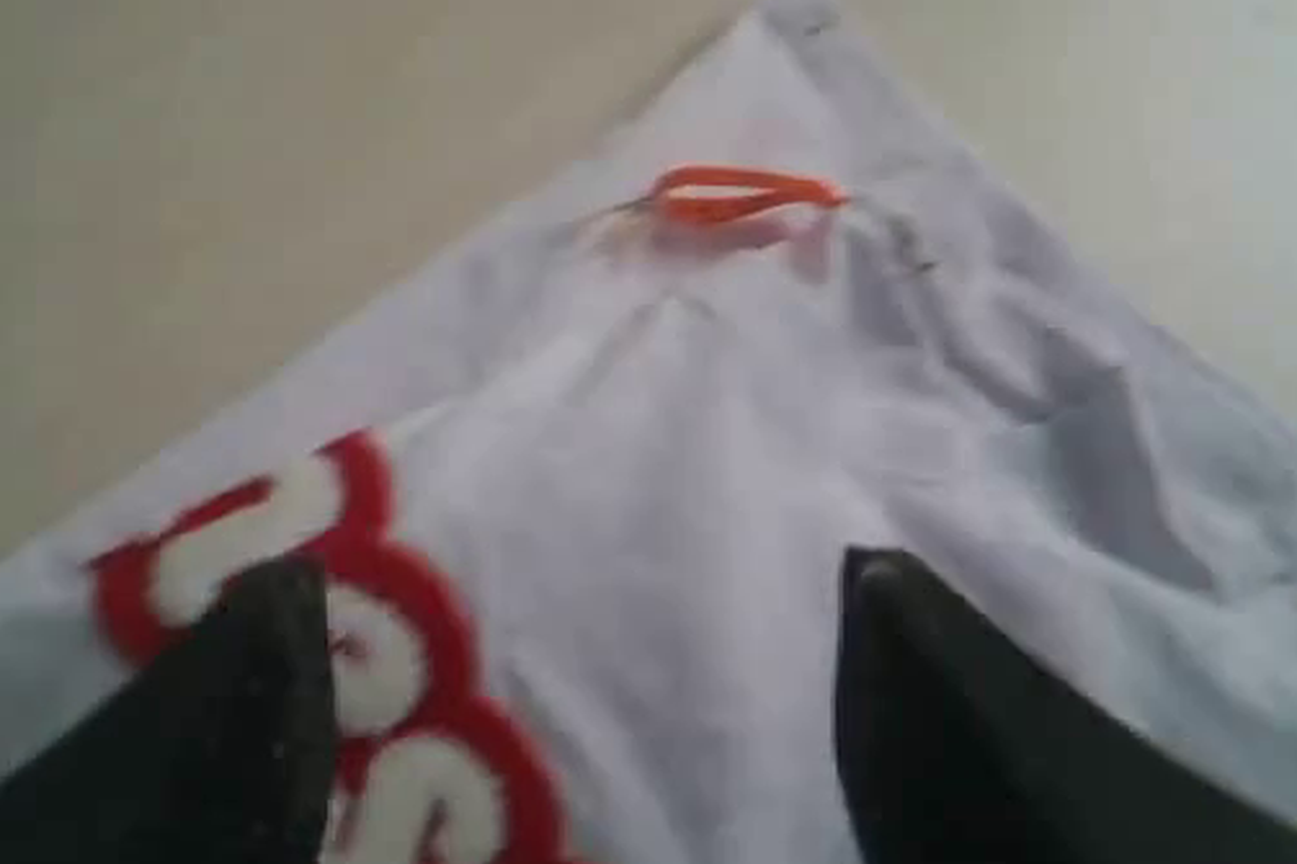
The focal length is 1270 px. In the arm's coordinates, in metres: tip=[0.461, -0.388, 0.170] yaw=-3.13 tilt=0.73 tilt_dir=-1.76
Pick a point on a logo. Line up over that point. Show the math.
Logo: pixel (426, 738)
Where the gripper would land: (430, 724)
Error right in the picture ≈ 0.000 m
Error up in the picture ≈ -0.003 m
Picture right, in the arm's axes = (cos(yaw), sin(yaw)) = (cos(-3.13), sin(-3.13)) = (-1.000, -0.012)
Picture up, in the arm's axes = (-sin(yaw), cos(yaw)) = (0.012, -1.000)
Move = error right × picture right + error up × picture up = 0.000 × (-1.000, -0.012) + (-0.003) × (0.012, -1.000) = (0.000, 0.003) m
Goal = tip + move = (0.461, -0.388) + (0.000, 0.003) = (0.461, -0.385) m
Length of the move = √(0.000² + 0.003²) = 0.003 m
Lined up before moving (within 0.02 m)? 0.003 < 0.02, so yes
